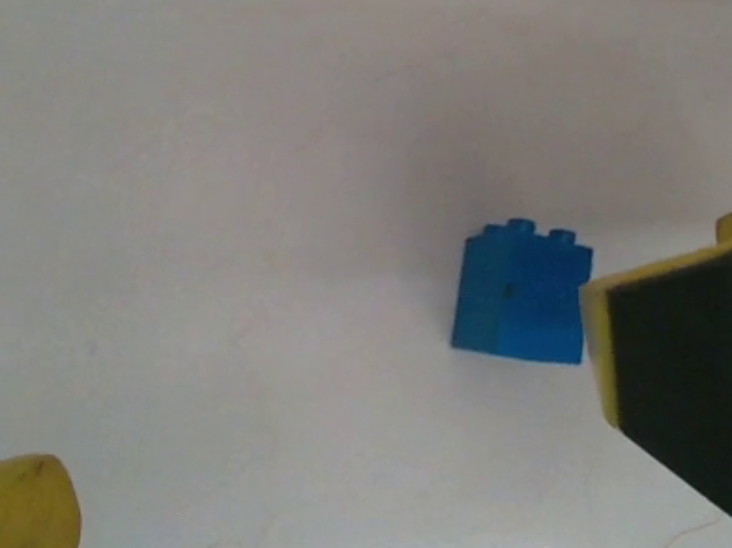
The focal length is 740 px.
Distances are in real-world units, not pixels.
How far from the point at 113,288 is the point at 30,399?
3.5 cm

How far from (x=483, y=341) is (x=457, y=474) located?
5.0 cm

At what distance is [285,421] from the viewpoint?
0.754 ft

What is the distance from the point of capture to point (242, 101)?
23.0 cm

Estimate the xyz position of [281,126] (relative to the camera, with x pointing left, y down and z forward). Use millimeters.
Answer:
(27, -47, 234)

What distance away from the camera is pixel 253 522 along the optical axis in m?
0.225

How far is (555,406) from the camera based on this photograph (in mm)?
262

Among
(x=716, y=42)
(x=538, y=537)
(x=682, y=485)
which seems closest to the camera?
(x=538, y=537)

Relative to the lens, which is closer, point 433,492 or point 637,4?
point 433,492

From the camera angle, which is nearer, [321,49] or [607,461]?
[321,49]

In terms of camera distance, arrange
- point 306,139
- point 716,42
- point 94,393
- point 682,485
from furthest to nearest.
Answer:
point 716,42
point 682,485
point 306,139
point 94,393

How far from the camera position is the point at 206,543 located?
221mm

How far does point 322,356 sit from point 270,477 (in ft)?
0.127

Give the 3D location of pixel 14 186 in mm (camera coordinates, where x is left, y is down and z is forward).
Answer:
(96, -24, 208)

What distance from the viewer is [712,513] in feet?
0.930

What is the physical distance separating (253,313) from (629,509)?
0.516ft

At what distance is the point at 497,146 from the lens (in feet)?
0.854

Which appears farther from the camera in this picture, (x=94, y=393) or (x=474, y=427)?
(x=474, y=427)

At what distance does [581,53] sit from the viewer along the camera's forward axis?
276 mm

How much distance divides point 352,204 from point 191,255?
0.174ft

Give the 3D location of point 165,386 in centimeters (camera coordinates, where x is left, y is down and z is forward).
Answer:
(5.7, 3.2, 21.9)

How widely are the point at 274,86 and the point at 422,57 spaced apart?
5.4 cm

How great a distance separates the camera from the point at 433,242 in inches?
9.83
